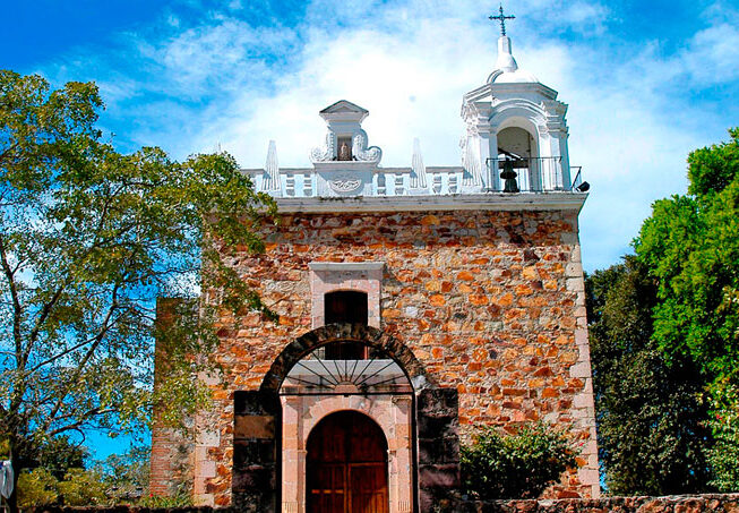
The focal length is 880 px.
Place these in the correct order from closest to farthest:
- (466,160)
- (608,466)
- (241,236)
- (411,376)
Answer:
1. (411,376)
2. (241,236)
3. (466,160)
4. (608,466)

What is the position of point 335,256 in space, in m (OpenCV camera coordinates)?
(-0.59, 0.00, 15.29)

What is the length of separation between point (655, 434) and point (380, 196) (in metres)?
8.28

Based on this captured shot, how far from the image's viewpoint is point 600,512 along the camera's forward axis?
1089cm

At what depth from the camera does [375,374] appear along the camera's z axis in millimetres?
14203

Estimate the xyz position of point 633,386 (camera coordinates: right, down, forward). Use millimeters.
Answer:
(5728, 2827, 19156)

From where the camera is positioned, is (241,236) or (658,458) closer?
(241,236)

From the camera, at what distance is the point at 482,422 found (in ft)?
47.5

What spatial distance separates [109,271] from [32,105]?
2.38m

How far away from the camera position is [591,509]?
10898 millimetres

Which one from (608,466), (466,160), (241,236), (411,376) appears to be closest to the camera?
(411,376)

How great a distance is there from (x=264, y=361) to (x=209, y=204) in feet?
10.7

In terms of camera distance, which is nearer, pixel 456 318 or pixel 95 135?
pixel 95 135

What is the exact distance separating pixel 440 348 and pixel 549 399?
1.98 m

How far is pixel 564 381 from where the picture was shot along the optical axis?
48.5 ft

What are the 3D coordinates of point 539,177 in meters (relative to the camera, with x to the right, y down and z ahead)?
(3.10, -1.45, 16.11)

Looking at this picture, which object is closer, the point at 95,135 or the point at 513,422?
the point at 95,135

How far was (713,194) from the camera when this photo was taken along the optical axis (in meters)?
19.1

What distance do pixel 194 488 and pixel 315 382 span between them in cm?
266

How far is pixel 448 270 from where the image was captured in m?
15.3

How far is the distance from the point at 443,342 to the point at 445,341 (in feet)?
0.14

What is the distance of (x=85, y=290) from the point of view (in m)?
11.2

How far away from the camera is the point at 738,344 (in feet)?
57.4
